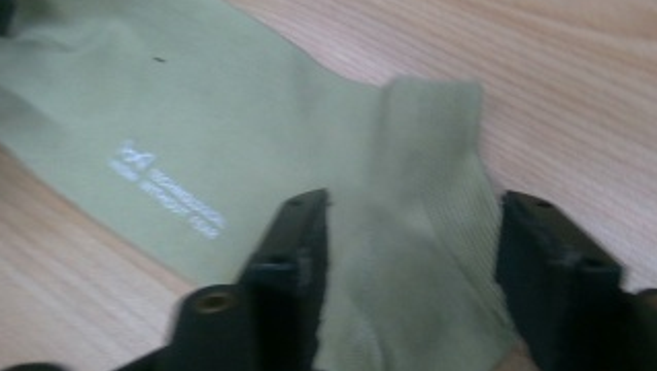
### Where in the image can you see the folded cuff?
x=419, y=271

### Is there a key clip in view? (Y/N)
N

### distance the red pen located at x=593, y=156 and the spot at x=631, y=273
This image doesn't seem to have a red pen in it.

### Give me the range from the camera to the spot at x=639, y=221.
Approximately 12.0 cm

### What is the depth value of the spot at x=501, y=75?
Approximately 13.9 cm

